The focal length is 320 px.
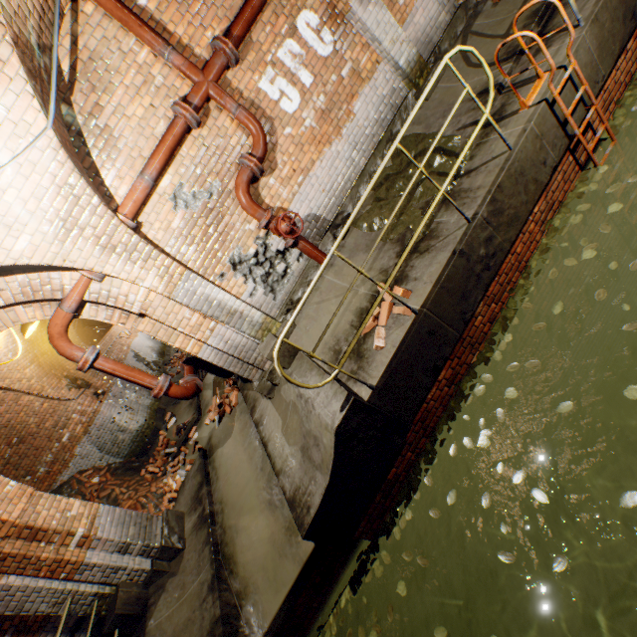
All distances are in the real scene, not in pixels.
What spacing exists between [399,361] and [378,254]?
1.84m

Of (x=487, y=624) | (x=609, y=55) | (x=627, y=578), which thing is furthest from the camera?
(x=487, y=624)

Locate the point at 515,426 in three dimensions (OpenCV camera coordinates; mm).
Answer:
(2994, 1645, 4852)

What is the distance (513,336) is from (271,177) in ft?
13.9

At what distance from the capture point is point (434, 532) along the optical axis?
4.60 meters

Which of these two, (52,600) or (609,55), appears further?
(52,600)

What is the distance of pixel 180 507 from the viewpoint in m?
6.48

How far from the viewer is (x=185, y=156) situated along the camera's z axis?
4.42 m

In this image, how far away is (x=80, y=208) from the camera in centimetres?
369

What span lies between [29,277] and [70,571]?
4424 mm

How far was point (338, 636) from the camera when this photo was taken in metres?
4.53

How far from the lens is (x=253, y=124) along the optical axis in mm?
4496

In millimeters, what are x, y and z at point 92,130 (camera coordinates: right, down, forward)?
(-2826, -2341, 3975)

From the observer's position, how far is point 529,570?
5293 mm

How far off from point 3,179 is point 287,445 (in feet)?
14.4

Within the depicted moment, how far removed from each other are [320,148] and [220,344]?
352cm

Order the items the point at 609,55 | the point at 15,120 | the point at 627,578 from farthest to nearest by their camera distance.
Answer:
the point at 627,578 > the point at 609,55 > the point at 15,120

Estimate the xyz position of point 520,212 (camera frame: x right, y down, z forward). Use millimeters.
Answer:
(2478, -1303, 3916)

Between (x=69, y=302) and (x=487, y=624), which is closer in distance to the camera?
(x=69, y=302)

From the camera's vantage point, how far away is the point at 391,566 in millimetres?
4676

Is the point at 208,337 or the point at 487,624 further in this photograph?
the point at 487,624

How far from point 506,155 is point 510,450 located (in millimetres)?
4199

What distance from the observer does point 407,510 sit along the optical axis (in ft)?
12.9
